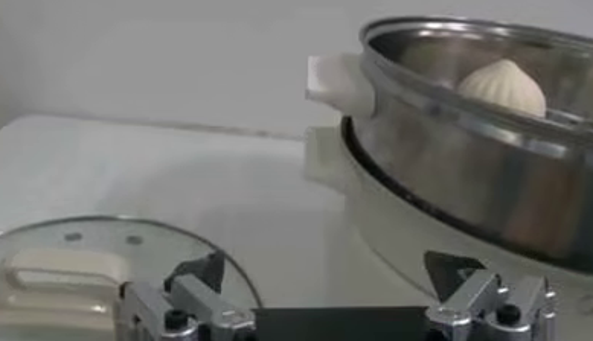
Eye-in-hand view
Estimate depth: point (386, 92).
The camera is 29.8 centimeters from point (386, 92).

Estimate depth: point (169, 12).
The camera is 62.7 centimeters from point (169, 12).

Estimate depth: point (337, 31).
The camera is 63.6 centimeters from point (337, 31).

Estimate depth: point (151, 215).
The camera is 50.9 centimeters from point (151, 215).

